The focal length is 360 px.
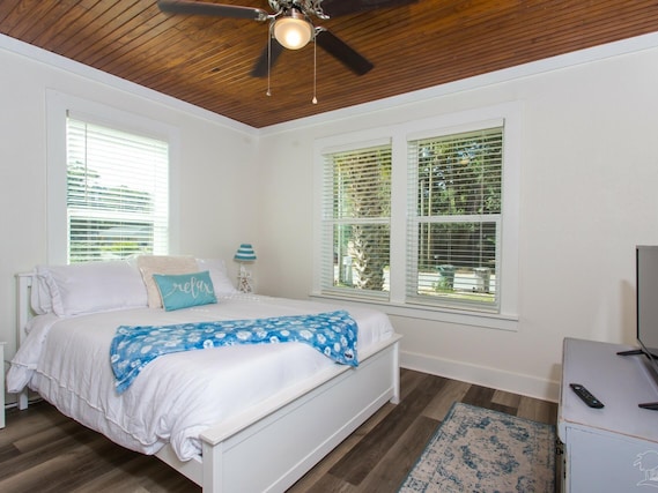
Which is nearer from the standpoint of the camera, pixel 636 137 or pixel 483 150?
pixel 636 137

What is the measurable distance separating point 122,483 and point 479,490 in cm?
178

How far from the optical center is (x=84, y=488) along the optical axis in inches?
68.8

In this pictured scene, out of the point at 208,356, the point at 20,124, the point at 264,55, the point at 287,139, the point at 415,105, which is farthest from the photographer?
the point at 287,139

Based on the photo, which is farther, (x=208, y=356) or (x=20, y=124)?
(x=20, y=124)

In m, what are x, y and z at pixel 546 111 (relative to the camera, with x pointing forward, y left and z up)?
(2.74, -1.69, 1.05)

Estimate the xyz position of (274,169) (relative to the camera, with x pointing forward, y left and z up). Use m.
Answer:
(4.42, 0.67, 0.96)

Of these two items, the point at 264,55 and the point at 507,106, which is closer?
the point at 264,55

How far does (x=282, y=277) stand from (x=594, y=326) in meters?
3.09

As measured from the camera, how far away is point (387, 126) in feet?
11.6

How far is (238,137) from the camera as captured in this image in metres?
4.34

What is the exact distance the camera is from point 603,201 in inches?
99.9

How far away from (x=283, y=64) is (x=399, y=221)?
1716 millimetres

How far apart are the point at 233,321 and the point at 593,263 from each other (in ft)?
8.50

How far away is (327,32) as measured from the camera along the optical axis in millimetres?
1865

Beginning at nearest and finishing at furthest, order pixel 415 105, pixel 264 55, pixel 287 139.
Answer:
1. pixel 264 55
2. pixel 415 105
3. pixel 287 139

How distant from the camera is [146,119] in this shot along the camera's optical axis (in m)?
3.37

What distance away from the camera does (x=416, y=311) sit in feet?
11.1

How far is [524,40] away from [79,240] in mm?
3731

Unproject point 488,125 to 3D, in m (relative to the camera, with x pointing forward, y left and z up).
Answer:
(2.99, -1.35, 1.03)

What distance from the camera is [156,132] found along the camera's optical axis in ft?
11.3

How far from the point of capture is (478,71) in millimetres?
2934

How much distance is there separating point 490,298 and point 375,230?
1300 mm
